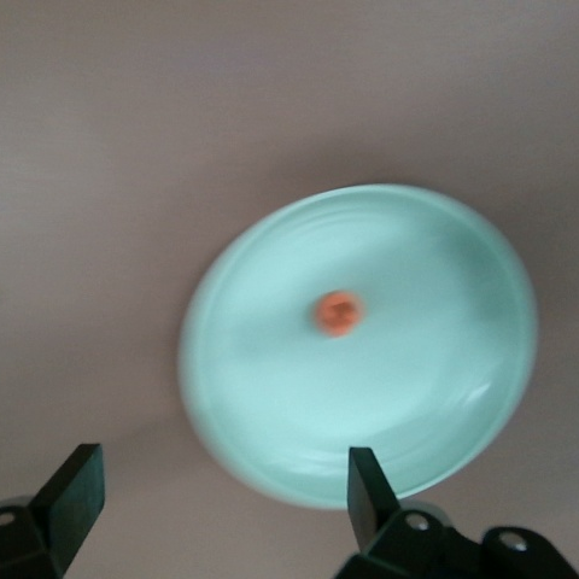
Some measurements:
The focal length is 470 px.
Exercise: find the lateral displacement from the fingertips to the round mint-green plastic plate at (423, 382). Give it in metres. 0.116 metres right, approximately.
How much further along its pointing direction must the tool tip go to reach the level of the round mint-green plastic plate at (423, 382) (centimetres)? Close to 13.0 centimetres.
